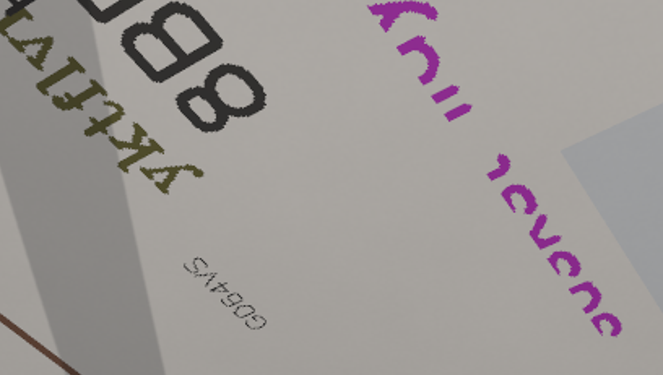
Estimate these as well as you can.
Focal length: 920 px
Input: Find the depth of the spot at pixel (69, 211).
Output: 13.4cm
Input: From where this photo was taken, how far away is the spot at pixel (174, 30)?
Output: 11.5cm
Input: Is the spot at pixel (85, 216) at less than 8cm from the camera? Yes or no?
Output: No
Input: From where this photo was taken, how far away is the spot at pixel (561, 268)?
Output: 13.5cm
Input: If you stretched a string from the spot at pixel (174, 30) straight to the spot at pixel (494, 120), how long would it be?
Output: 4.2cm
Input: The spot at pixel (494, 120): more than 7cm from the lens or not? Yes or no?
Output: Yes
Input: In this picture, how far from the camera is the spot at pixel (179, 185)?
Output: 13.0cm
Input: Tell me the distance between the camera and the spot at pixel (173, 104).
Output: 12.1cm
